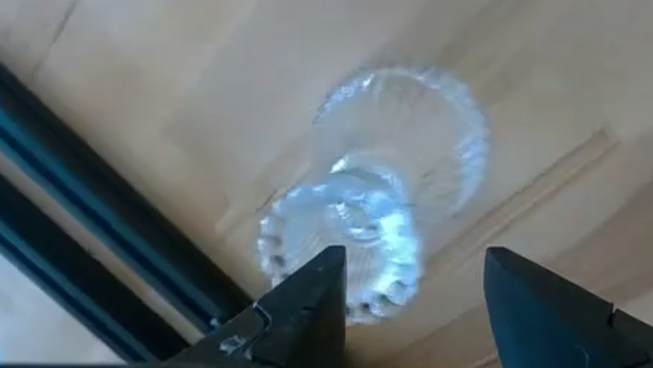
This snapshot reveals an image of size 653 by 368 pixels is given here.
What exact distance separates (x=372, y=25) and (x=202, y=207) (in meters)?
0.118

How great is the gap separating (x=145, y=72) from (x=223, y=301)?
112mm

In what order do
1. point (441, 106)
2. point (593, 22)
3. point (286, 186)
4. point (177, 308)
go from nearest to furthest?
point (593, 22), point (441, 106), point (286, 186), point (177, 308)

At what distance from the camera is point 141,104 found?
0.732ft

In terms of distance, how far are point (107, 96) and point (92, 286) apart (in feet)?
0.330

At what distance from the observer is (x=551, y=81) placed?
16.5 centimetres

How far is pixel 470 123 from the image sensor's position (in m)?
0.180

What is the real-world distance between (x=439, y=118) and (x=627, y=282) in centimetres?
10.3

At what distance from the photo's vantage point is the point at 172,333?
0.846 feet

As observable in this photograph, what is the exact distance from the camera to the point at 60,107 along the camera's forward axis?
0.782 feet

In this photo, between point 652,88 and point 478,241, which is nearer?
point 652,88

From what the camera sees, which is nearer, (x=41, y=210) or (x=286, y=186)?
(x=286, y=186)

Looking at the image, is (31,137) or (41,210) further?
(41,210)

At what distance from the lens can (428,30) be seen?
0.565 feet

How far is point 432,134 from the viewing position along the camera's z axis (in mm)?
186

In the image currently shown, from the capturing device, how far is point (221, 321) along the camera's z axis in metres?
0.235

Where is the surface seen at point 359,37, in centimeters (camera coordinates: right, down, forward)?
(1.3, -5.6, 18.1)

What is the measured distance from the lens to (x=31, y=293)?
0.274 m

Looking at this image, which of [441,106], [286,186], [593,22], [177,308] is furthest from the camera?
[177,308]

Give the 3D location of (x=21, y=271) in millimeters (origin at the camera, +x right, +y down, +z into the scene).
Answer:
(-156, 45, 257)

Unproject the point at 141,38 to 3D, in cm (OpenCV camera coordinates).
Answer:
(-7.8, -6.2, 21.0)

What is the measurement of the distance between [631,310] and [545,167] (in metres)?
0.074

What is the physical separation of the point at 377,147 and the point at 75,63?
0.143 metres
